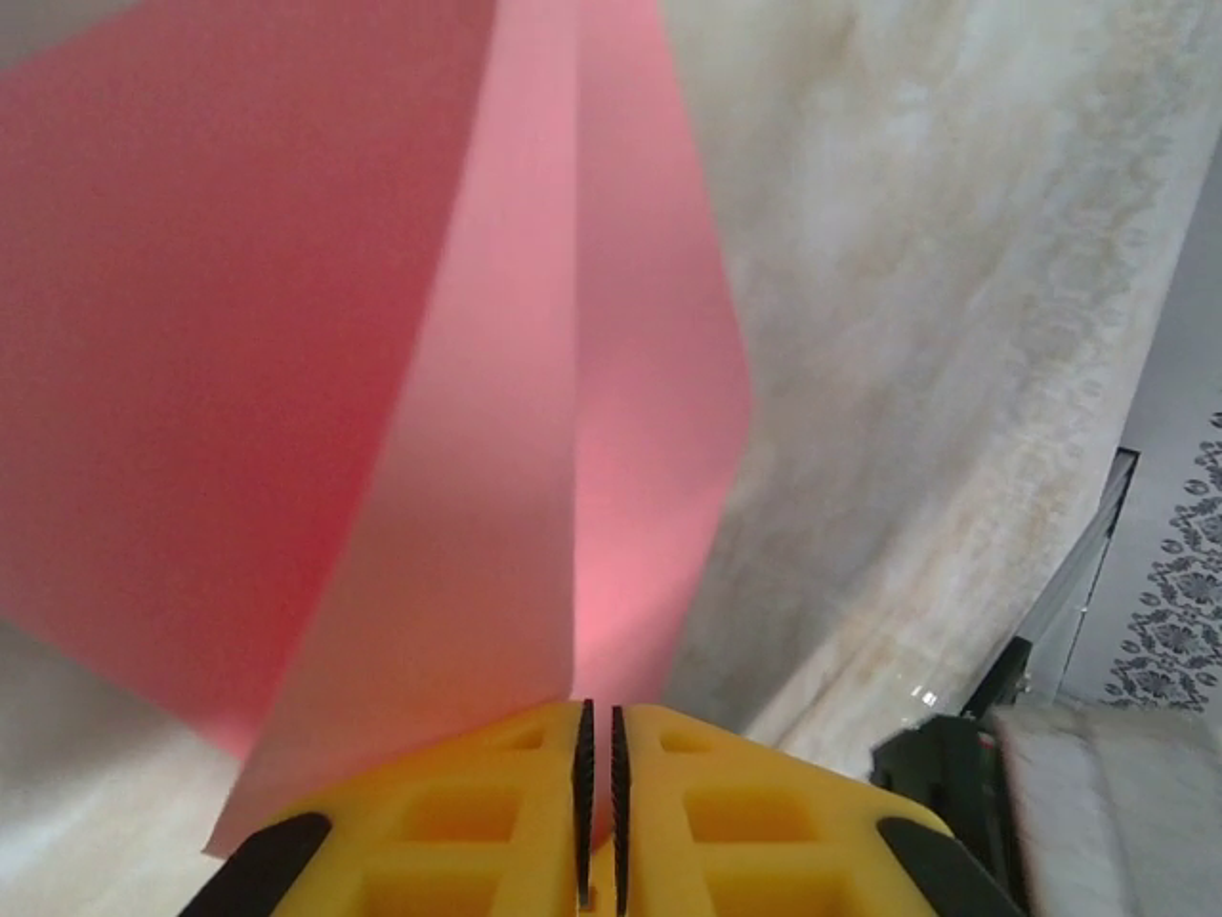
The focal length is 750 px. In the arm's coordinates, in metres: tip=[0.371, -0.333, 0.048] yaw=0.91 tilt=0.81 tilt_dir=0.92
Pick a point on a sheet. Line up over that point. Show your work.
Sheet: at (459, 478)
Where the gripper would land: (459, 633)
Offset right in the picture ≈ 0.003 m
Offset up in the picture ≈ 0.025 m
Picture right, in the arm's axes = (cos(yaw), sin(yaw)) = (cos(0.91), sin(0.91)) = (0.614, 0.790)
Picture up, in the arm's axes = (-sin(yaw), cos(yaw)) = (-0.790, 0.614)
Move = offset right · picture right + offset up · picture up = 0.003 · (0.614, 0.790) + 0.025 · (-0.790, 0.614) = (-0.018, 0.018) m
Goal = tip + move = (0.371, -0.333) + (-0.018, 0.018) = (0.353, -0.315) m
Distance to move = √((-0.018)² + 0.018²) = 0.025 m
Lined up before the move (within 0.02 m)? 0.025 ≥ 0.02, so no
